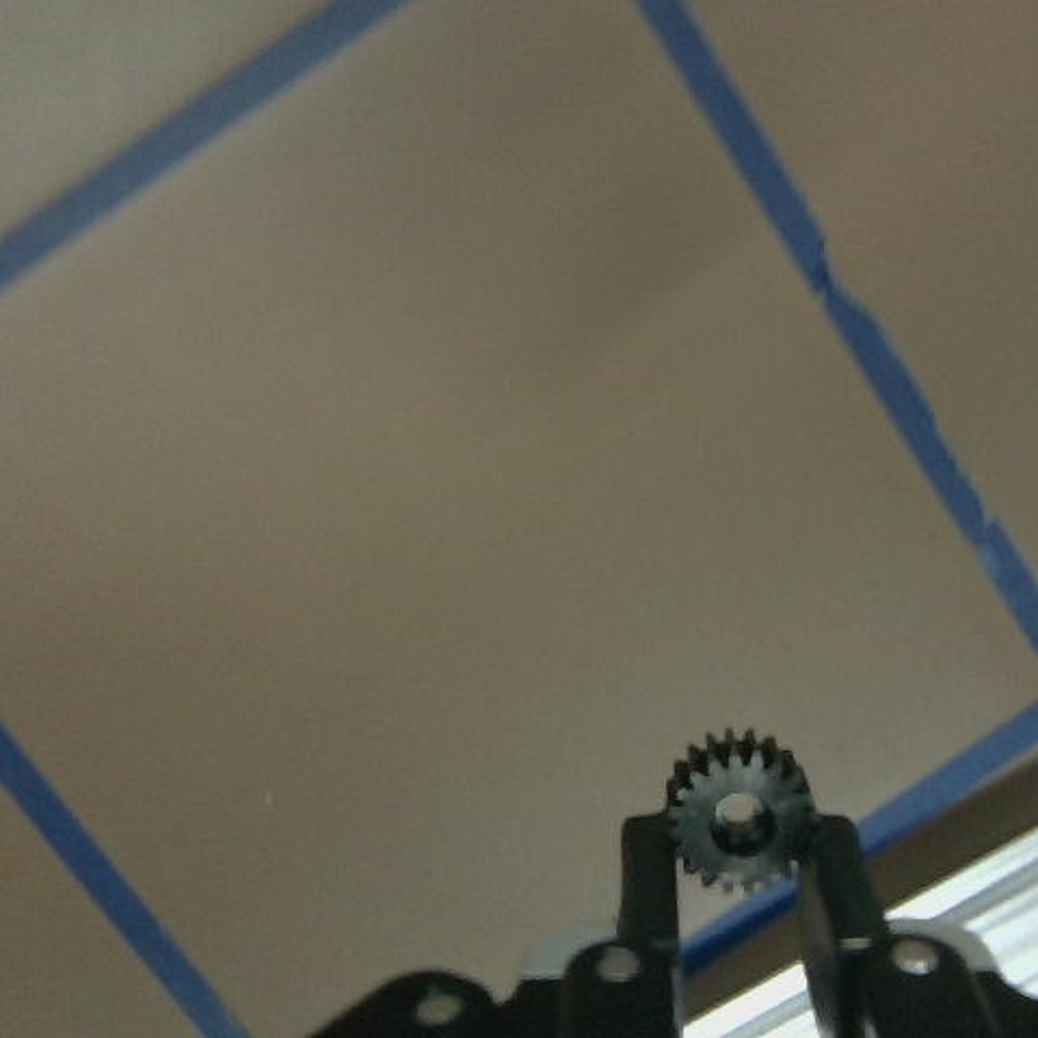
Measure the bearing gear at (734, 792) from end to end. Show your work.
Physical size ~ 2.1 cm
Endpoints: (717, 740), (764, 883)
Size in pixels = sqrt((764 - 717)**2 + (883 - 740)**2) = 151 px
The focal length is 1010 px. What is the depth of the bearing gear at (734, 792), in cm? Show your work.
Distance = focal length * physical size / size in pixels = 1010 * 2.1 / 151 = 14.0 cm
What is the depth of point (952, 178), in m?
0.251
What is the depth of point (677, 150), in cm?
24.8
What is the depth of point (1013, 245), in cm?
25.4
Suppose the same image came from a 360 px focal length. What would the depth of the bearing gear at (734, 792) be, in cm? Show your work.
Distance = focal length * physical size / size in pixels = 360 * 2.1 / 151 = 5.0 cm
